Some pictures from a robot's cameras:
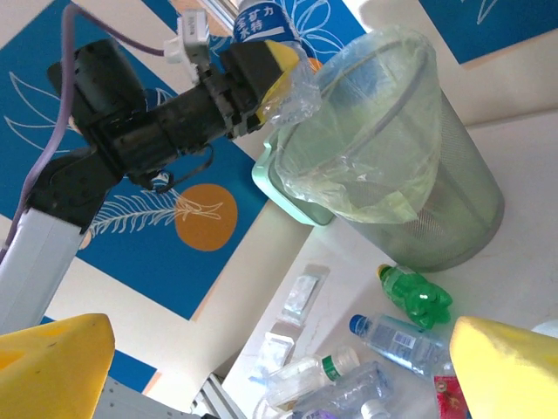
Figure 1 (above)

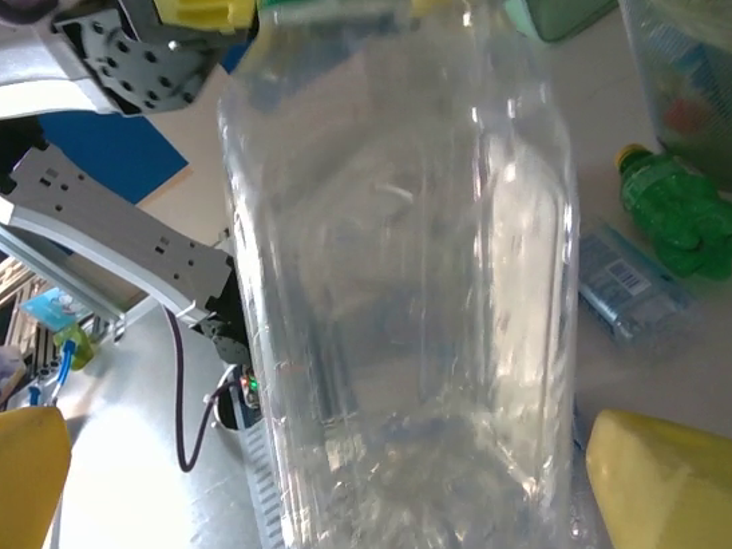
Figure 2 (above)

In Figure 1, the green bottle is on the right.
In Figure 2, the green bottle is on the right.
